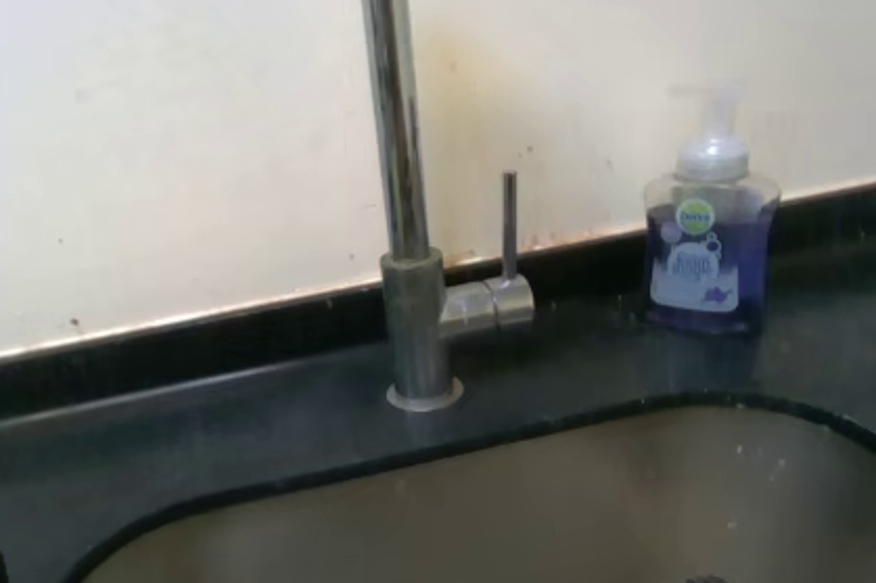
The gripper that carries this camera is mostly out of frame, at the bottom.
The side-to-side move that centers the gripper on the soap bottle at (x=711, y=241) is 6.4 inches to the right.
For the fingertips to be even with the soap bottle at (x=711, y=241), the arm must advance 9.9 inches.
